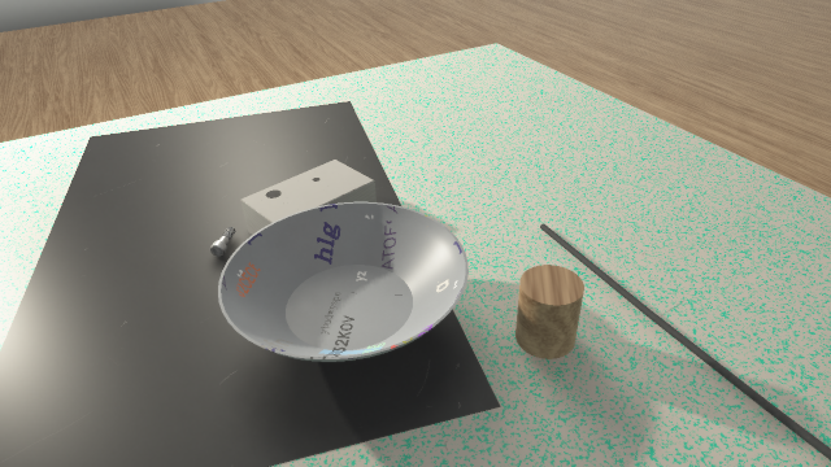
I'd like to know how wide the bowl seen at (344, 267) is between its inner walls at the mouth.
12 cm

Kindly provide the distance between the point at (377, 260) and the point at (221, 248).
10 cm

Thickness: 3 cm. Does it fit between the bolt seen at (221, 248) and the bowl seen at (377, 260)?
yes

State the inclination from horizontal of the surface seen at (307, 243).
40 deg

